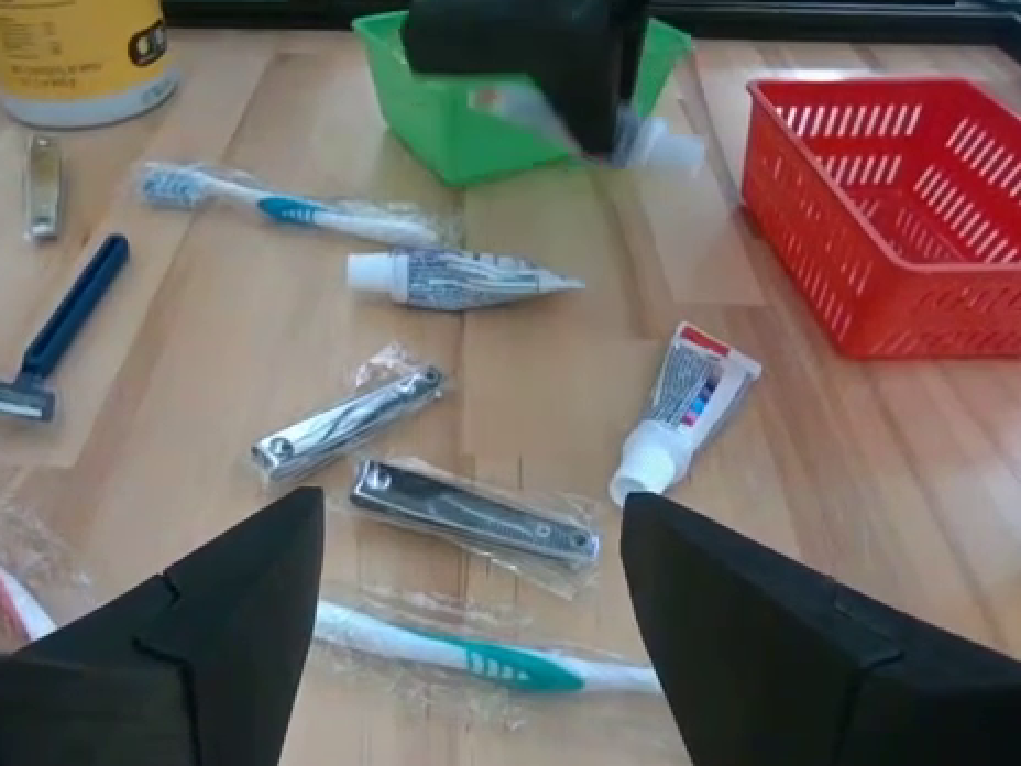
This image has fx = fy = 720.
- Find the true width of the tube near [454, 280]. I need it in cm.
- Roughly 2.4cm.
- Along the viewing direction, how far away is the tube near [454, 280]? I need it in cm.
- It's roughly 30.2cm from the lens.
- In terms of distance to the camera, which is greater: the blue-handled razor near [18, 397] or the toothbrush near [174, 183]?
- I'd go with the toothbrush.
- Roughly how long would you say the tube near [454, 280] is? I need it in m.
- Around 0.104m long.
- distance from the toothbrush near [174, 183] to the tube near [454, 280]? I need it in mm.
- Around 164mm, point to point.
